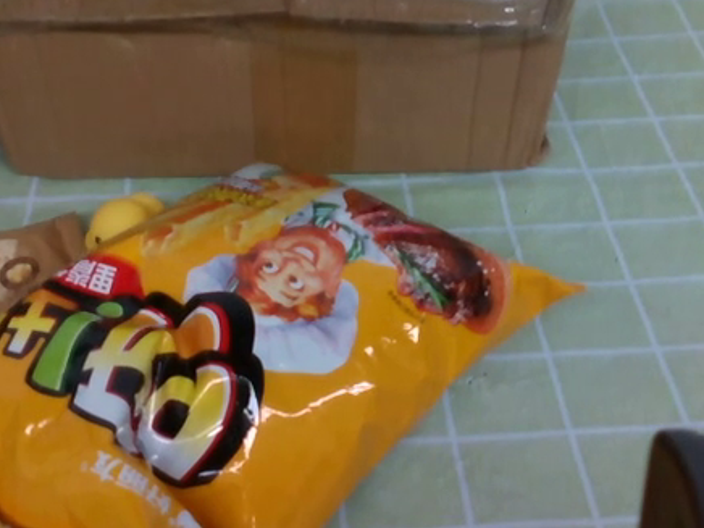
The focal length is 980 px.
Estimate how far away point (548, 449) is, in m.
0.404
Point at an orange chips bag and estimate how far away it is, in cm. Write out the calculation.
Position in the image: (162, 423)
Opposite edges: (87, 260), (334, 510)
Apparent size = √((334 - 87)² + (510 - 260)²) = 351 px
Physical size ≈ 12.9 cm
Depth = focal length × physical size / apparent size = 980 × 12.9 / 351 = 36.0 cm
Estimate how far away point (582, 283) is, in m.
0.470
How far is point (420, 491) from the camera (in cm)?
38.9
